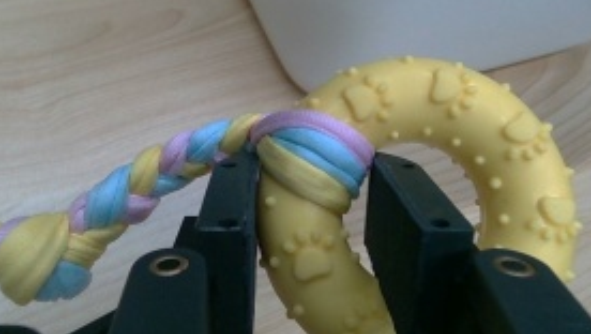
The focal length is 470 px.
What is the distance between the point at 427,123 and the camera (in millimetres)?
101

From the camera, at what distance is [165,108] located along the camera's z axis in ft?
0.80

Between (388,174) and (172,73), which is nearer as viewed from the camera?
(388,174)

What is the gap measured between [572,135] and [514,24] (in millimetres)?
91

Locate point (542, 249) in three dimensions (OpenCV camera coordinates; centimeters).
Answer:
(4.8, 1.6, 9.4)

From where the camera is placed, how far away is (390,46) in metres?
0.23

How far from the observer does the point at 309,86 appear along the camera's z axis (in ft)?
0.84

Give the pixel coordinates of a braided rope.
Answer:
[123, 191]

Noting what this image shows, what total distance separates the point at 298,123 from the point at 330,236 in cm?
2.4

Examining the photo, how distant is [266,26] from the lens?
0.864 feet

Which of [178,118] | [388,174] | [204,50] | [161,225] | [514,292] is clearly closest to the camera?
[514,292]

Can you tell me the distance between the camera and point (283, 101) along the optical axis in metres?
0.26

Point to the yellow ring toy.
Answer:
(311, 257)

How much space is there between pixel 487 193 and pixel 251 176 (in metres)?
0.05

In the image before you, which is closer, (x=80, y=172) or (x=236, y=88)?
(x=80, y=172)

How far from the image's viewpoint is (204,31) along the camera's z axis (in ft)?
0.90

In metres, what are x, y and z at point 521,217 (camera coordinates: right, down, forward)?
(0.045, 0.010, 0.096)

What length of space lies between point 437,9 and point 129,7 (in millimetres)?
172

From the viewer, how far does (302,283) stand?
3.64 inches
